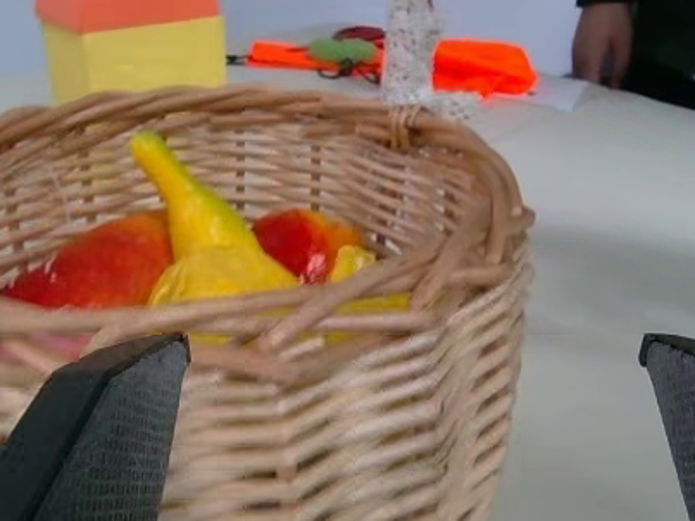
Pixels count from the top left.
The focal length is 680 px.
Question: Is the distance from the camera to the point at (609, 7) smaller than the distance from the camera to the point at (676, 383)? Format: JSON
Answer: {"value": false}

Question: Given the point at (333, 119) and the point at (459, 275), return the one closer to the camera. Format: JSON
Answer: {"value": "point at (459, 275)"}

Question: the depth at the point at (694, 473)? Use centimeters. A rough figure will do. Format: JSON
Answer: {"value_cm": 9}

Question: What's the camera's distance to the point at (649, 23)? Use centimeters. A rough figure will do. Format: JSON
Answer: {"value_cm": 80}

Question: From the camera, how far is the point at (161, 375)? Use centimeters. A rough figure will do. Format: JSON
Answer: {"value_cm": 9}

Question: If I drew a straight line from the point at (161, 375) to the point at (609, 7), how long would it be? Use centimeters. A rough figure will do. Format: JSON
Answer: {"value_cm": 87}

